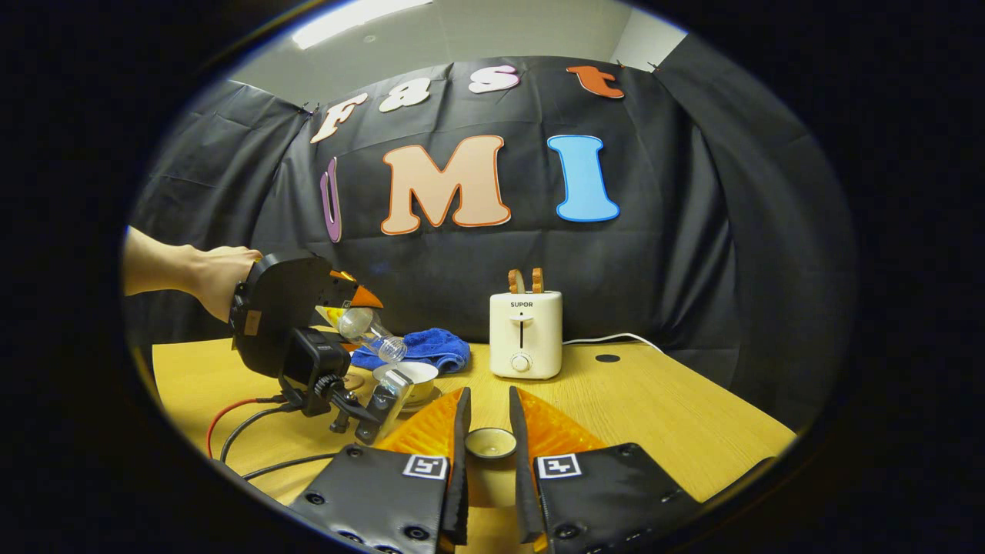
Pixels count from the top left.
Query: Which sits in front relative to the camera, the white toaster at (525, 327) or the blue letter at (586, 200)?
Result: the white toaster
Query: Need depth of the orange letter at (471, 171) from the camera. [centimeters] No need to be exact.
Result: 61 cm
